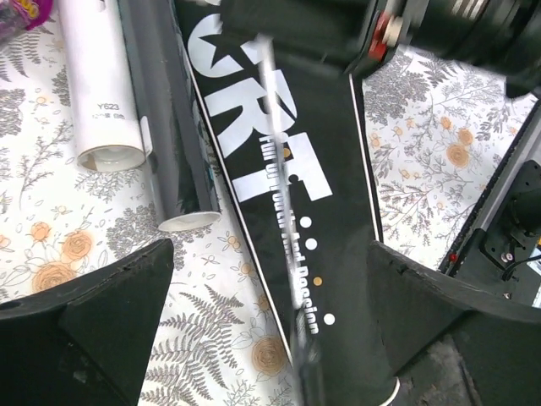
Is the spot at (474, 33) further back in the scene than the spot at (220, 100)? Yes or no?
No
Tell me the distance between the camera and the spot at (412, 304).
3.9 inches
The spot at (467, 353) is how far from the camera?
2.8 inches
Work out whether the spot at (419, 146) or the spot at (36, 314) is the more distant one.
The spot at (419, 146)
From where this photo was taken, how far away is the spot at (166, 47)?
14.9 inches
